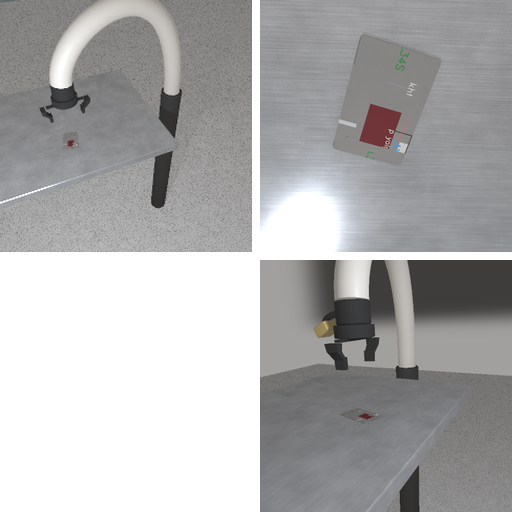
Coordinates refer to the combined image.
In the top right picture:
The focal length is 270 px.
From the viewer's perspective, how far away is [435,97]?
0.185 m

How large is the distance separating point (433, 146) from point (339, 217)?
105 mm

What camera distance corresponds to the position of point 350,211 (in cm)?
23.2

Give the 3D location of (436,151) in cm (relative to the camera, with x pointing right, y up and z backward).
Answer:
(3.8, -2.0, -20.4)

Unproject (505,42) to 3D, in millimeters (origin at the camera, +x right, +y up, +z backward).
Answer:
(75, 53, -168)

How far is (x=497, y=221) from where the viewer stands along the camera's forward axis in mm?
234

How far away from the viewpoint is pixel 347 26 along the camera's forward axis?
0.166m

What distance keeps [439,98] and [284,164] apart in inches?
5.06

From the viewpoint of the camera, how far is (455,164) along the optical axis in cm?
20.9

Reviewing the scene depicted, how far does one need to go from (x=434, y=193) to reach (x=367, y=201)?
57mm

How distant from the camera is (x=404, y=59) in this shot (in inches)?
6.82

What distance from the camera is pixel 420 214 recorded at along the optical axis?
0.232 meters

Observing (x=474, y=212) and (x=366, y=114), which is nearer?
(x=366, y=114)

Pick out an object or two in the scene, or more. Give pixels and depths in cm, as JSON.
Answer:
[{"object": "card", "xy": [384, 100], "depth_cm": 18.6}]

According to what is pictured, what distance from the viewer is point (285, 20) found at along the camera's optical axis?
0.545ft

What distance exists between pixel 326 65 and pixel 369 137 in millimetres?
59
